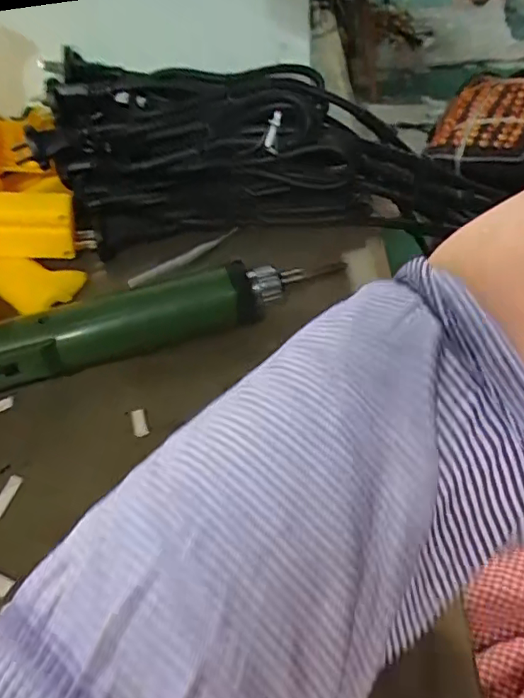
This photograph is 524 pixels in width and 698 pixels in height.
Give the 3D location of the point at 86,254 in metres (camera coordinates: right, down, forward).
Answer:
(-0.135, -0.072, 0.414)

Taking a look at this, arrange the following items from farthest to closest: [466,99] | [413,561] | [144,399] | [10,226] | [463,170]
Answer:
1. [466,99]
2. [463,170]
3. [10,226]
4. [144,399]
5. [413,561]

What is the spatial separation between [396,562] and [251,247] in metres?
0.316

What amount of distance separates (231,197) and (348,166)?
92mm

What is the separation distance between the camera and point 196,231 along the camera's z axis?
1.363 feet

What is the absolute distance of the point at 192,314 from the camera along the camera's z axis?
1.107ft

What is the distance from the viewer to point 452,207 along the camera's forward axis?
0.450m

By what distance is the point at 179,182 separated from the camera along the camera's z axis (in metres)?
0.414

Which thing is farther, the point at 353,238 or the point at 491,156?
the point at 491,156

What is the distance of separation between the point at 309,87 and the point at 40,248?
0.785 feet

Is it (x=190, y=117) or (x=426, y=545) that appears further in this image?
(x=190, y=117)

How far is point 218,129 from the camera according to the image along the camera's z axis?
404 millimetres

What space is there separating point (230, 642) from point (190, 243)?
1.124 ft

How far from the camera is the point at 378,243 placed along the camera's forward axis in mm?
403

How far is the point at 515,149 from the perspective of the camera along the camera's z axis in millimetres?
990

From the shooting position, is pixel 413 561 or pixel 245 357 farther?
pixel 245 357

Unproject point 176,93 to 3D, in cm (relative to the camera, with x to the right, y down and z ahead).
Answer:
(-6.6, -19.9, 42.0)

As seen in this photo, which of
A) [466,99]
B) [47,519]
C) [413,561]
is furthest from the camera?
[466,99]

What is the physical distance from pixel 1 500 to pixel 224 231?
24.2cm

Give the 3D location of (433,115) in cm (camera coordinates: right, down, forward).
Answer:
(40.7, -55.5, 128.4)

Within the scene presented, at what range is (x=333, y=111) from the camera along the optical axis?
17.19 inches

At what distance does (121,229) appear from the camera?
0.413 m

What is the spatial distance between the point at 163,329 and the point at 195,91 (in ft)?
0.675
